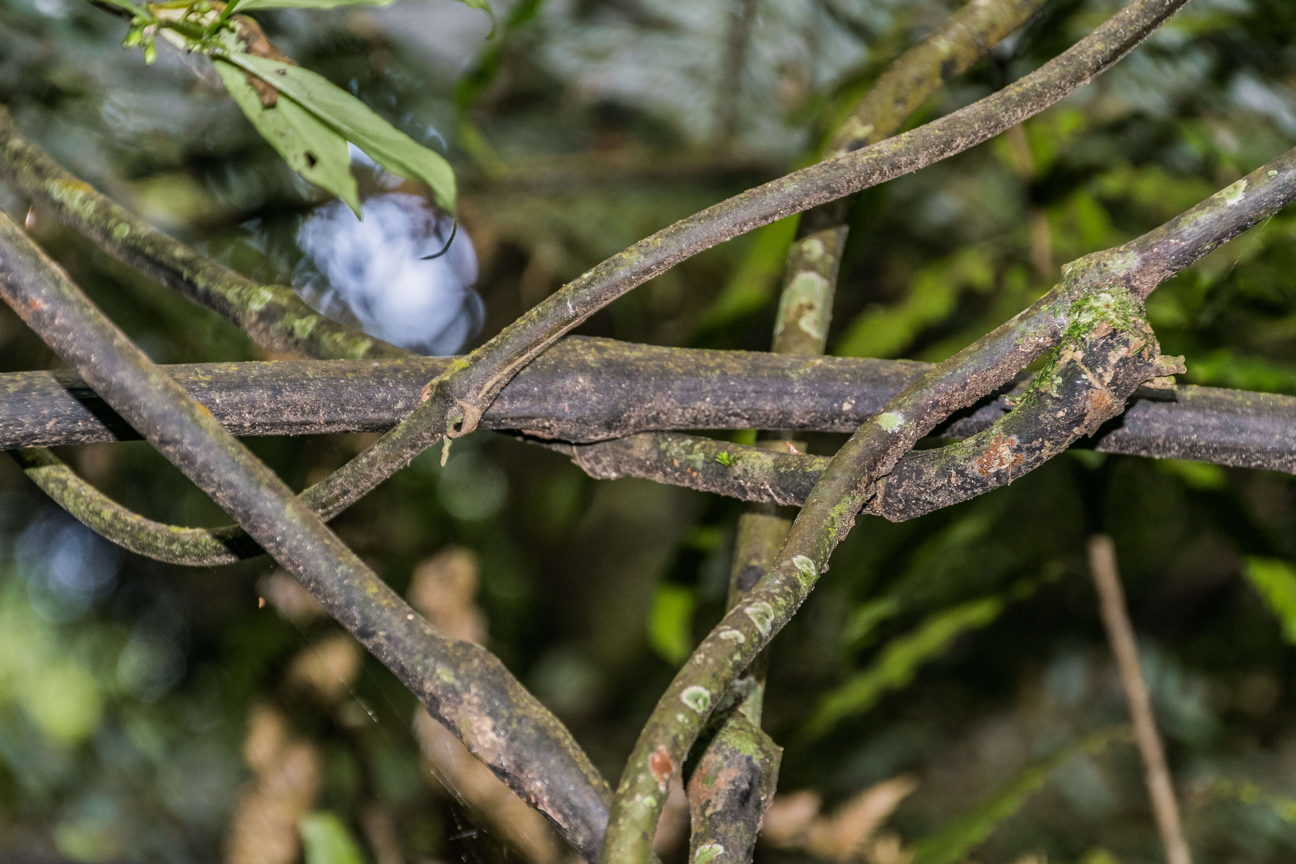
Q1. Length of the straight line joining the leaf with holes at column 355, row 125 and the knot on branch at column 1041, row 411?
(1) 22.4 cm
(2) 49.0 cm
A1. 1

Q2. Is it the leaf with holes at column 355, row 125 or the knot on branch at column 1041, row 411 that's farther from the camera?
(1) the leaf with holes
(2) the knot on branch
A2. 1

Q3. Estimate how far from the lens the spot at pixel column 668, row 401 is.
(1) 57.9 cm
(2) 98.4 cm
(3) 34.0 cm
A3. 3

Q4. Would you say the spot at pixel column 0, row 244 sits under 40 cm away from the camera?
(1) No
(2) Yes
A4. 2

